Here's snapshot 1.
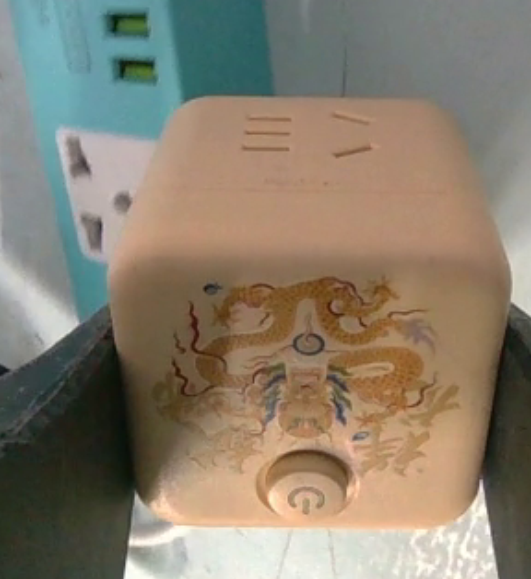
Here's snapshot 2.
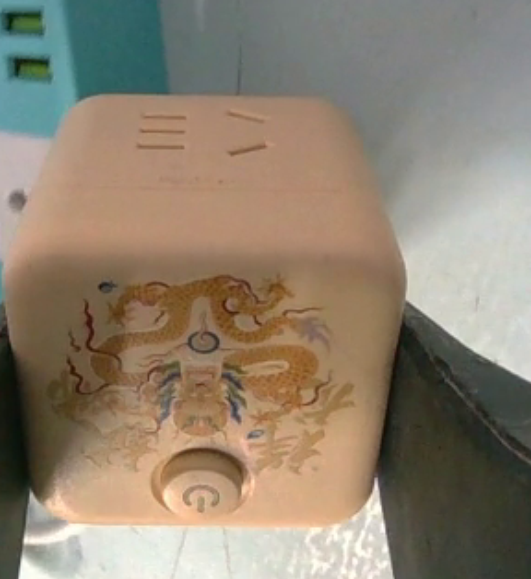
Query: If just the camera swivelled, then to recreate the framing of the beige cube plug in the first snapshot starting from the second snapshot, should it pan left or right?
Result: left
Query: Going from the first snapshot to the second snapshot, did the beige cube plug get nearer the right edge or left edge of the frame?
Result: left edge
